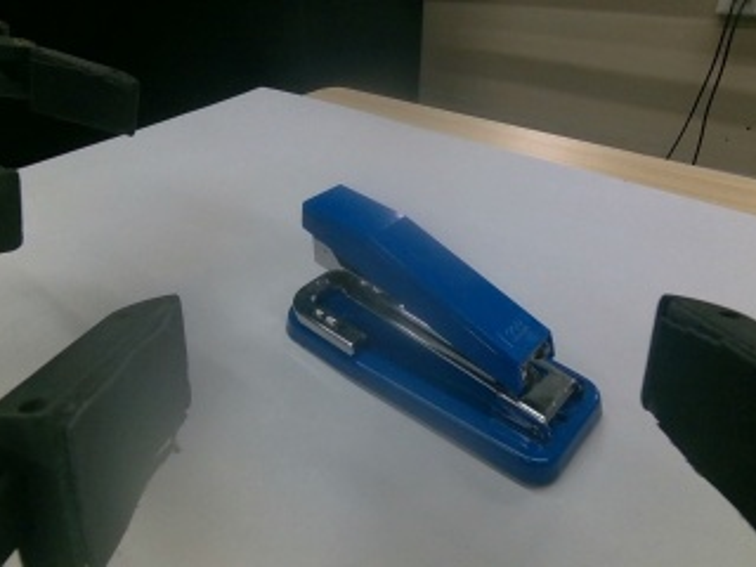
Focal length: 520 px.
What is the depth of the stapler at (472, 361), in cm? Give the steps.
Real size ≈ 12.9 cm
Edge pixels: (315, 255), (583, 437)
Apparent size = sqrt((583 - 315)^2 + (437 - 255)^2) = 324 px
Depth = focal length * real size / apparent size = 520 * 12.9 / 324 = 20.7 cm
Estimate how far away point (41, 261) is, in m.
0.306
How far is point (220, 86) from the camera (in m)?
0.909
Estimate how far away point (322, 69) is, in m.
1.044
